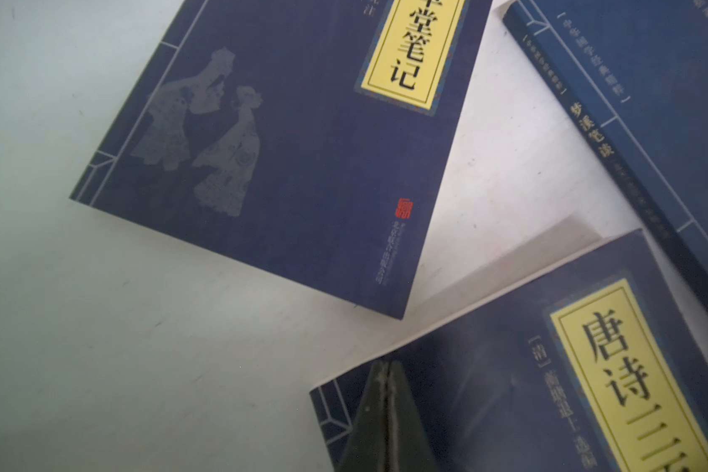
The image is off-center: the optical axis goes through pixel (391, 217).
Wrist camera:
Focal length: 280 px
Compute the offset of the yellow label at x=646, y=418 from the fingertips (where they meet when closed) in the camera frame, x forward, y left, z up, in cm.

[-0.4, -8.3, -1.1]

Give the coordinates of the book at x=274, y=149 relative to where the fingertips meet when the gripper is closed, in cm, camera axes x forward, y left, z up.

[1.4, 4.5, 7.5]

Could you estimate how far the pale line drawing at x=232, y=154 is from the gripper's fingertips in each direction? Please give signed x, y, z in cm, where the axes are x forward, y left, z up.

[1.3, 6.0, 7.3]

